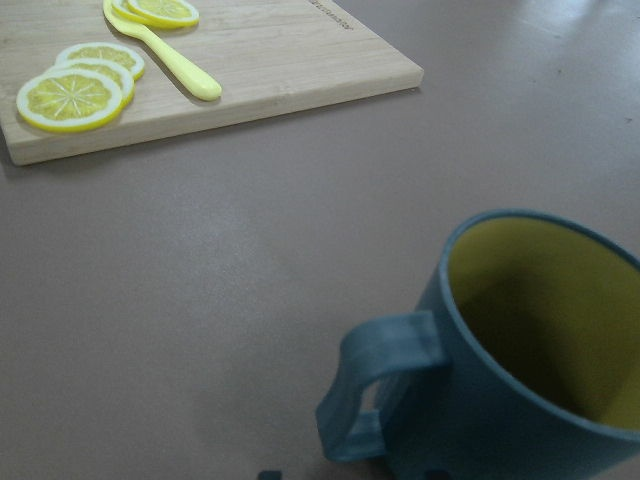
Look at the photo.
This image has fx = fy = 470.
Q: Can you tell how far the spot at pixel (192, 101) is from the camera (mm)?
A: 319
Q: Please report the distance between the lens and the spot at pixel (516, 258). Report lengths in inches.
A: 7.2
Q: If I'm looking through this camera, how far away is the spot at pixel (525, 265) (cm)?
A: 18.3
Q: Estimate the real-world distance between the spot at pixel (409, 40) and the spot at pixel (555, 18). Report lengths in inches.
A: 11.3
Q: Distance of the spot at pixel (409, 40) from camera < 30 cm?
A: nope
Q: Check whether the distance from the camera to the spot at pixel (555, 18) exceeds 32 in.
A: nope
